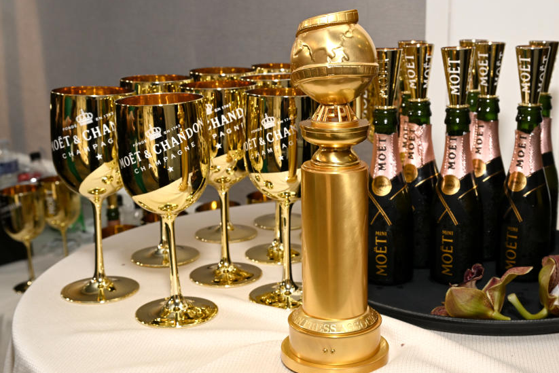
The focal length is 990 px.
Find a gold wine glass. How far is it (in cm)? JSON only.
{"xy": [164, 183], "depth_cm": 90.3}
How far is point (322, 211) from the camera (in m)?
0.82
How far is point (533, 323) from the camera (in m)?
0.90
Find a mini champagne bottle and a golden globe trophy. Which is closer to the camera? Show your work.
Mini champagne bottle: pixel (456, 181), depth ≈ 101.5 cm
Golden globe trophy: pixel (333, 206), depth ≈ 81.8 cm
Comparison: 81.8 < 101.5
Closer to the camera: golden globe trophy
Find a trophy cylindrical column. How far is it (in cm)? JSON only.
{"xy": [329, 232], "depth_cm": 82.2}
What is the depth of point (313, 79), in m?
0.79
